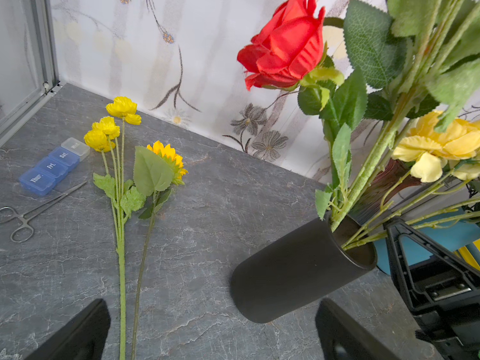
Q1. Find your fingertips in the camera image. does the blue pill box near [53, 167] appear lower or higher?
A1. higher

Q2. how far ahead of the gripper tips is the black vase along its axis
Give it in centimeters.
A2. 12.6 cm

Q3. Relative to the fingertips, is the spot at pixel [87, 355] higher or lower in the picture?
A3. lower

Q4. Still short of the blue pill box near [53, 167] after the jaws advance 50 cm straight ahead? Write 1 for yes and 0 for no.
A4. 0

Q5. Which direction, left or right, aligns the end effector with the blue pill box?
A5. left

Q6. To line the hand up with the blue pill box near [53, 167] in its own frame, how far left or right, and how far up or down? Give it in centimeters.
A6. 25.3 cm to the left; 4.0 cm down

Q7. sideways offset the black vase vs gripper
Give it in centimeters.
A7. 10.3 cm to the right

